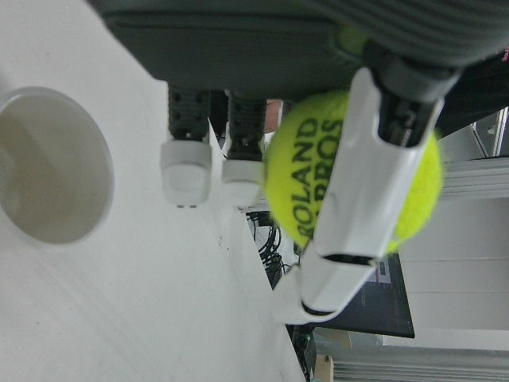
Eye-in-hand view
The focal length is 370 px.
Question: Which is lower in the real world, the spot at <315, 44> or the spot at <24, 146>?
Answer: The spot at <24, 146> is lower.

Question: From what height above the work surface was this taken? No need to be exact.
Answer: The camera is at 0.26 m.

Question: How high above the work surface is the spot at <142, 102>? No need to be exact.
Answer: It's 0.00 m up.

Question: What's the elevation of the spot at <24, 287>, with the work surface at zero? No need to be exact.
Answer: It's 0.00 m up.

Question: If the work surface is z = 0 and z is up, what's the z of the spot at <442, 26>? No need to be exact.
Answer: It's 0.28 m up.

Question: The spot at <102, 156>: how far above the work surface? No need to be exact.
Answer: Its height is 0.09 m.

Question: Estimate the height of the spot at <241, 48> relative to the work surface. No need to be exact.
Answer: It's 0.24 m up.

